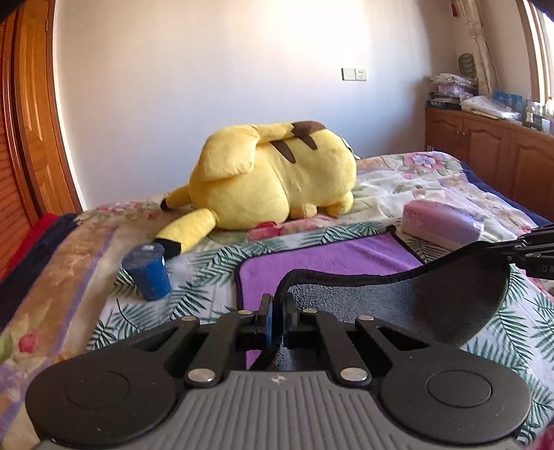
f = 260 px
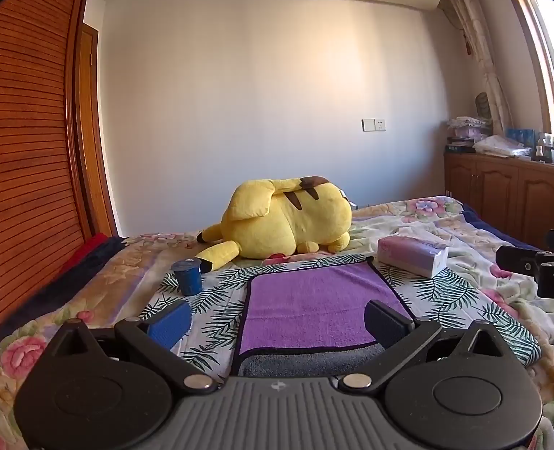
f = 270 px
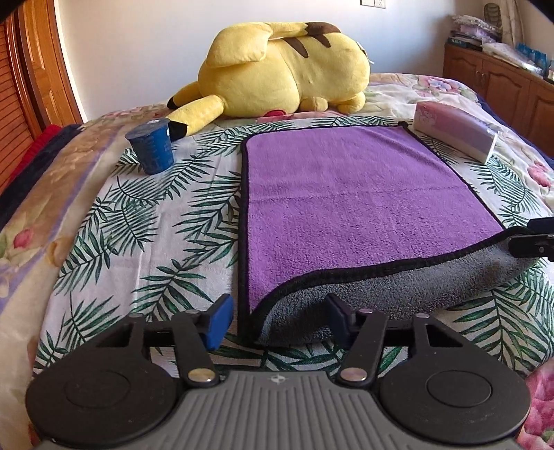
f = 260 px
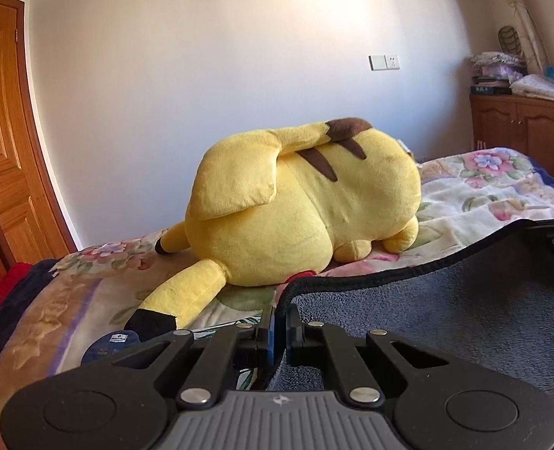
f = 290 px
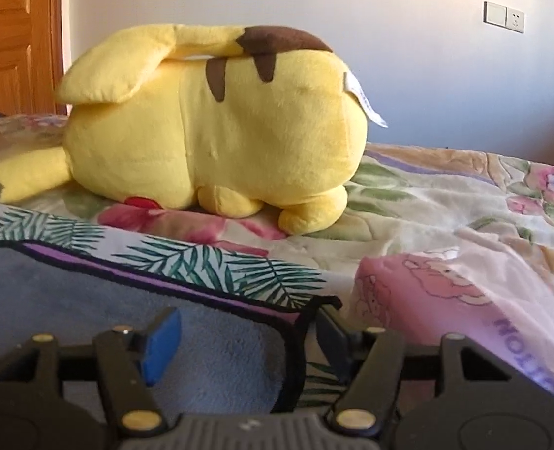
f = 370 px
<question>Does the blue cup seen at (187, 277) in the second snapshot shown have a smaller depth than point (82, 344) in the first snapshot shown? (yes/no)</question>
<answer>No</answer>
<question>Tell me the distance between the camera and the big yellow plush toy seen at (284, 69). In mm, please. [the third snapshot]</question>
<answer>443 millimeters</answer>
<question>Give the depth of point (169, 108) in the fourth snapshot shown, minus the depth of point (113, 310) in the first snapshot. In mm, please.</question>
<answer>945 millimeters</answer>
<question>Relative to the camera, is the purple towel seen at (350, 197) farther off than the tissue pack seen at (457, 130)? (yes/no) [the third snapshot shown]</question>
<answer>No</answer>
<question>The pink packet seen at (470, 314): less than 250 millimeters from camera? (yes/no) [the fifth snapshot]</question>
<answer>Yes</answer>
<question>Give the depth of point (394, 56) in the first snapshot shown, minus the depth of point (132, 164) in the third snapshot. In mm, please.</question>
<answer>929 millimeters</answer>
